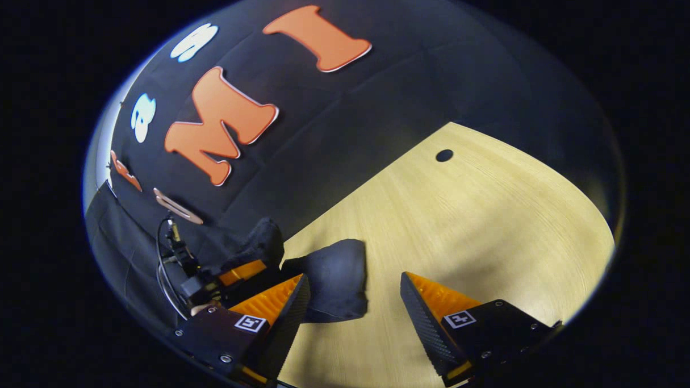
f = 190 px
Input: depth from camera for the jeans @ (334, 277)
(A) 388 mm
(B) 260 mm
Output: (A)
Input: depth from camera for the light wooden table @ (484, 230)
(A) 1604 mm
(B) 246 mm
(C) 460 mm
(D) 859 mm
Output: (B)
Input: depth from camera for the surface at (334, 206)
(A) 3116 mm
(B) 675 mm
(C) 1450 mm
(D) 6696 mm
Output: (B)
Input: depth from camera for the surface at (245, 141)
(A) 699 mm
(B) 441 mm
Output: (B)
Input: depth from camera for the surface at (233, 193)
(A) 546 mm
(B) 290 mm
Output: (A)
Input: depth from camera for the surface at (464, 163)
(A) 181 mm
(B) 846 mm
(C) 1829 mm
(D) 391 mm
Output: (D)
